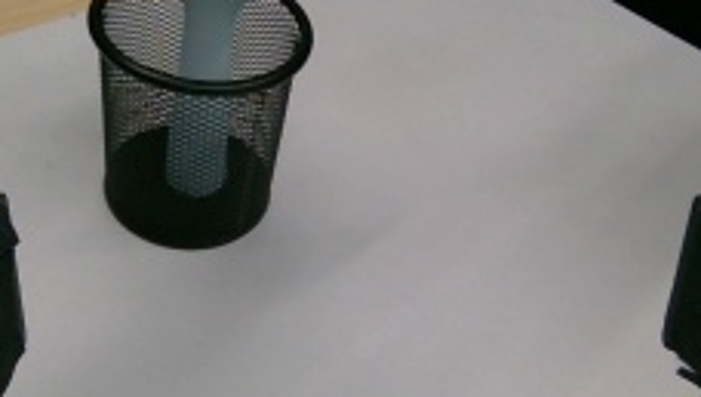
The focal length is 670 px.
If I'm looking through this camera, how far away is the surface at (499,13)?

about 53.0 centimetres

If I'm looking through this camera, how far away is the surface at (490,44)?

about 49.7 centimetres

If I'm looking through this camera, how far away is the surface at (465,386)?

about 29.6 centimetres

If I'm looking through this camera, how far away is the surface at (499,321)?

about 32.5 centimetres

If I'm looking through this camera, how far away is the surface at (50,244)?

about 29.5 centimetres

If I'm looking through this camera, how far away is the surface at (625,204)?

about 40.8 centimetres

